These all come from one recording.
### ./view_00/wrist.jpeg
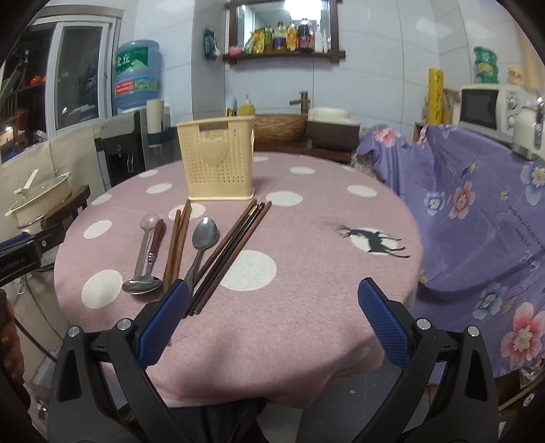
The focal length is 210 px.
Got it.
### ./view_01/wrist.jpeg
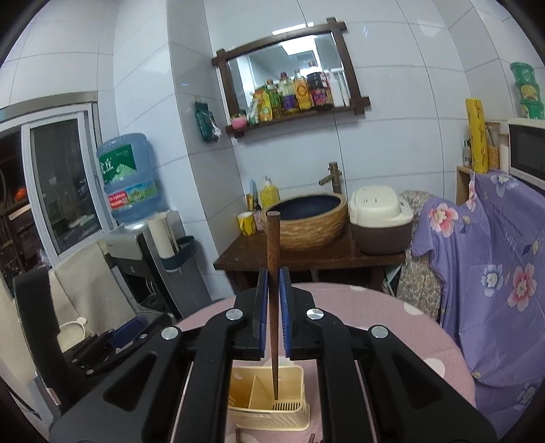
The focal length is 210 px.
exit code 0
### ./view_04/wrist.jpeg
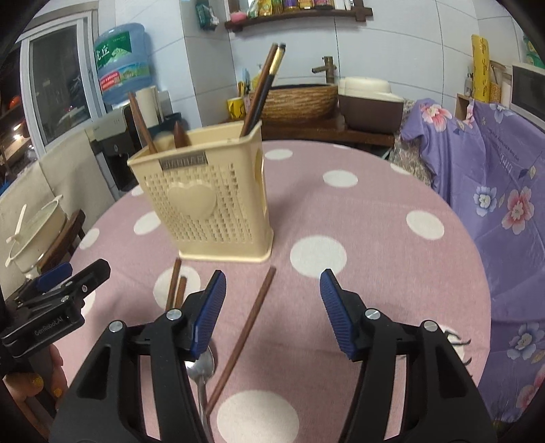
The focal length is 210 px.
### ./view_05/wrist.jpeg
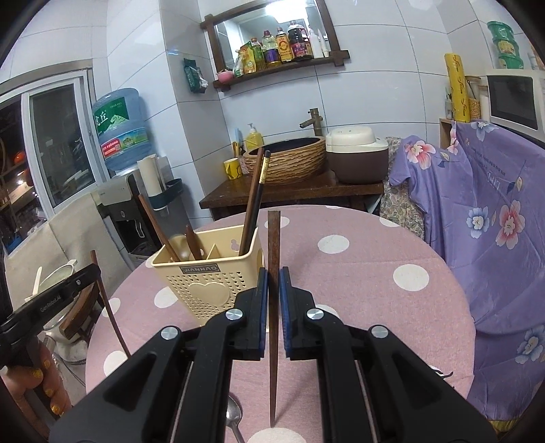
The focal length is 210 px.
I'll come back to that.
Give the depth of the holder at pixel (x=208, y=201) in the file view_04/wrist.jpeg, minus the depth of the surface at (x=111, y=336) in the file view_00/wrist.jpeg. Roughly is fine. 15 centimeters.
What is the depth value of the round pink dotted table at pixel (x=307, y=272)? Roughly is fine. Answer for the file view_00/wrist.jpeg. 23 centimeters.
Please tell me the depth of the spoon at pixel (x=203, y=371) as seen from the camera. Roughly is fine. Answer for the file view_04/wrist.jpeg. 15 centimeters.
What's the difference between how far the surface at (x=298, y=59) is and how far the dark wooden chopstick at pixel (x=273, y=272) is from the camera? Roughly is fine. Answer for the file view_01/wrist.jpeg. 74 centimeters.
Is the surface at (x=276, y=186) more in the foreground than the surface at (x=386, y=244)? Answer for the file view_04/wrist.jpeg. No.
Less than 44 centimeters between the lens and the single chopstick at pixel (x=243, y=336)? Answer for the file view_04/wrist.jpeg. Yes.
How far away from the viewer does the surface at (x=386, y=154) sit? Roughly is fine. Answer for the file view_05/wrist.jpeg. 62 centimeters.
